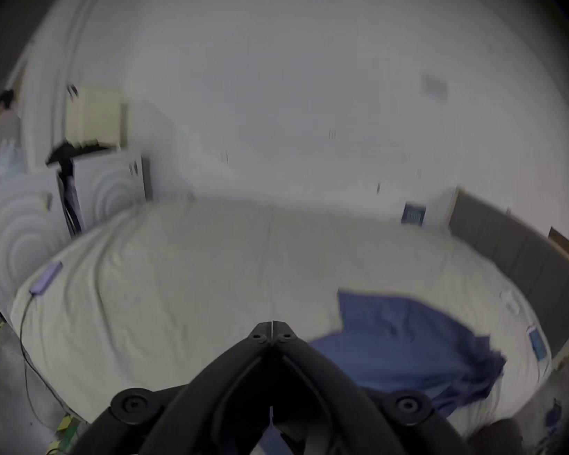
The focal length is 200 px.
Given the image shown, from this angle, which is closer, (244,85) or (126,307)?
(126,307)

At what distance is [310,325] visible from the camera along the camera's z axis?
1.249 ft

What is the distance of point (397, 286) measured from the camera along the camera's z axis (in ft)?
1.733

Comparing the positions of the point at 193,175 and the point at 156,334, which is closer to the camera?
the point at 156,334

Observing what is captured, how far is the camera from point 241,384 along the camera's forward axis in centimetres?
5.9

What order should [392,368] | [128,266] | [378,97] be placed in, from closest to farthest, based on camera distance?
[392,368] → [128,266] → [378,97]

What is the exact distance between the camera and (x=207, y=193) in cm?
127.3

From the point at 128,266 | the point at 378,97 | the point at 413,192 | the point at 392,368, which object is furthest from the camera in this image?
the point at 413,192

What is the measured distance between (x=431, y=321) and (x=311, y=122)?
1098 mm

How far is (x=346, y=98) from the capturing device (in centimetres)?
97.1

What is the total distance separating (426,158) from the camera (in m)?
1.037

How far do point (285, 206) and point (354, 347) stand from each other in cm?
100.2

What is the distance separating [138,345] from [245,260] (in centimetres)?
37.2

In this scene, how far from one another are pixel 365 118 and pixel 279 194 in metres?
0.714

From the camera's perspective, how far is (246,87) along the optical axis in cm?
98.8

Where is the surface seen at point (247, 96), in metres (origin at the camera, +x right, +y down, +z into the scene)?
(-0.204, -0.791, 1.011)

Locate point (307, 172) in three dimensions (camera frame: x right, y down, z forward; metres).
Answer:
(0.144, -0.331, 1.167)

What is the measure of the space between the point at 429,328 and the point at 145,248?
86.5 centimetres

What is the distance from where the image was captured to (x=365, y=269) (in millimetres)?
601

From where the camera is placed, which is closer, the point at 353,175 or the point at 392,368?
the point at 392,368

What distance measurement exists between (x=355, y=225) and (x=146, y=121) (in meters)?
1.573

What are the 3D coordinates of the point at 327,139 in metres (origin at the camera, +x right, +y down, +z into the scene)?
(0.255, -0.518, 1.078)

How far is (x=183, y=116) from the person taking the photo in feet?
3.511
